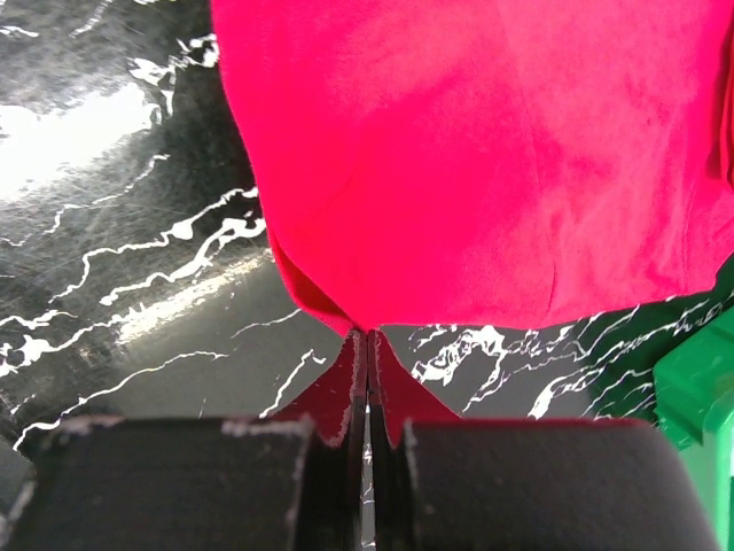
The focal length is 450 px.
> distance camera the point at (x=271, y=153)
16.1 centimeters
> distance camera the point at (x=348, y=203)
18.0 centimeters
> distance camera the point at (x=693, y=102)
21.7 centimeters
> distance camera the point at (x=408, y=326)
22.6 centimeters
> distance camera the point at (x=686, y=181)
23.9 centimeters
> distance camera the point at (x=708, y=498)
33.4 centimeters
